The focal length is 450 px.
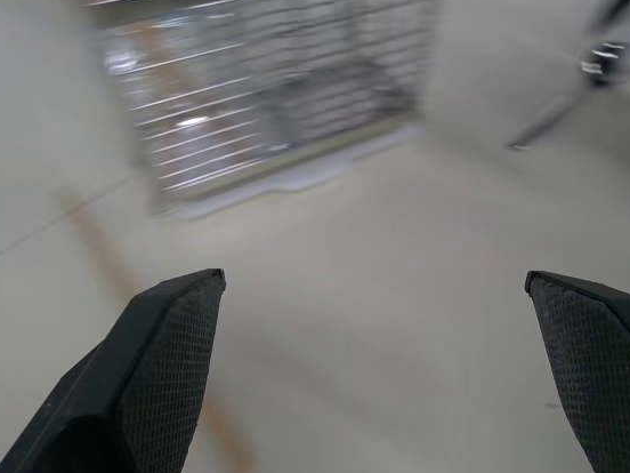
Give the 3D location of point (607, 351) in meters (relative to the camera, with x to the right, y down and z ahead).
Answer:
(0.048, 0.019, 0.070)

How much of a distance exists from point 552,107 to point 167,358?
368 millimetres

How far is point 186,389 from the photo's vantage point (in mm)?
78

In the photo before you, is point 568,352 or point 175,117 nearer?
point 568,352

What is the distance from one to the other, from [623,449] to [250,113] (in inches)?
10.40

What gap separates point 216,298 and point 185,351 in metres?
0.022

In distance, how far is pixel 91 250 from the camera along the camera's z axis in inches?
11.39

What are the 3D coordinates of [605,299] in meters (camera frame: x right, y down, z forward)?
(0.049, 0.011, 0.073)

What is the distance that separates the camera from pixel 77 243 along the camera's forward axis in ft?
0.963

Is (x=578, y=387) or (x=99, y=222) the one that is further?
(x=99, y=222)

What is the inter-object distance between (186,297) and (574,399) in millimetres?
74

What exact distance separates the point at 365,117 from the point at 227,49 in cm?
11.0

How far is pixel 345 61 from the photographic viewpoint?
0.340 metres

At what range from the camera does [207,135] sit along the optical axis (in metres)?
0.289

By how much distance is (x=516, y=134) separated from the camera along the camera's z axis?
33.6 centimetres

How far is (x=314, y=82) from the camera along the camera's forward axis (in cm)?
30.3

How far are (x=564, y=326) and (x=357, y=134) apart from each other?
26.0 centimetres

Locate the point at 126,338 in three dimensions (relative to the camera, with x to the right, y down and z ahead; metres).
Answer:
(-0.028, 0.015, 0.067)

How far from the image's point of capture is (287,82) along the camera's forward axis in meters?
0.292

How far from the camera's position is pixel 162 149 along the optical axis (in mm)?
284

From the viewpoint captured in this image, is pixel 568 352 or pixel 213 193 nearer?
pixel 568 352
